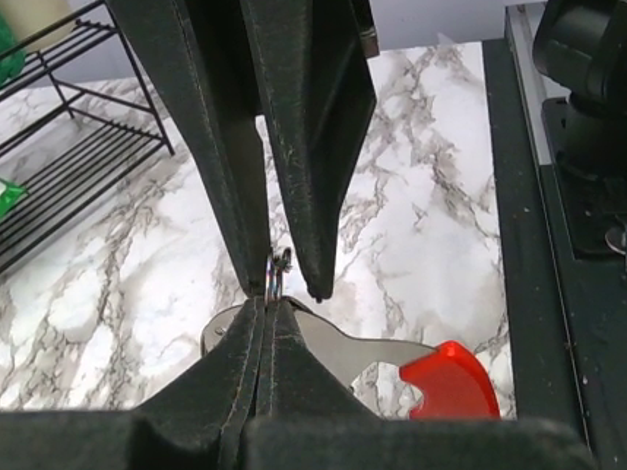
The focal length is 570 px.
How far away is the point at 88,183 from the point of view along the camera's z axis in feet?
1.92

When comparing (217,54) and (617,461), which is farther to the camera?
(617,461)

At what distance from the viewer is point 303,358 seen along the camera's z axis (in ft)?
0.34

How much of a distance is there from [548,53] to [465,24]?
0.33 meters

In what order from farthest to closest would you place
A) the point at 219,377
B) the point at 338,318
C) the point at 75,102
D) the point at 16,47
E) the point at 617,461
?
the point at 75,102 > the point at 16,47 > the point at 338,318 > the point at 617,461 > the point at 219,377

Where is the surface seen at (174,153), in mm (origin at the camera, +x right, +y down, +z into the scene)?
(-147, -85, 600)

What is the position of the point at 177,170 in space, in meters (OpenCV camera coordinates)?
(-0.138, -0.066, 0.578)

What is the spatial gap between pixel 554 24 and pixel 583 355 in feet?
0.72

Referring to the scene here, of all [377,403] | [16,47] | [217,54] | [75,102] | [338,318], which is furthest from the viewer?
[75,102]

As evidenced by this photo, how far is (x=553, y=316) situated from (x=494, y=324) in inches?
1.52

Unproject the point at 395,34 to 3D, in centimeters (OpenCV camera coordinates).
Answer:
(10.1, -24.9, 71.6)

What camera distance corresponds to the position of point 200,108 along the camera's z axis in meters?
0.14

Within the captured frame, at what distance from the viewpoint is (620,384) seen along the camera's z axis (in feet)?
1.09

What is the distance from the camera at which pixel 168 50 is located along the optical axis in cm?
14.0

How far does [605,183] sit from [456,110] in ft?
0.57

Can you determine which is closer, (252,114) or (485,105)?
(252,114)

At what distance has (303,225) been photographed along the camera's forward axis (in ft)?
0.47

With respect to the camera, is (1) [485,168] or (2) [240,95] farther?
(1) [485,168]

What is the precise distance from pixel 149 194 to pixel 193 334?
19.3 centimetres

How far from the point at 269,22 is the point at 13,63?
408mm

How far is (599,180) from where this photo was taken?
43.8 cm

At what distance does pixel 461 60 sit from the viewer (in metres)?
0.64

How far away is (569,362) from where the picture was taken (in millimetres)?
351
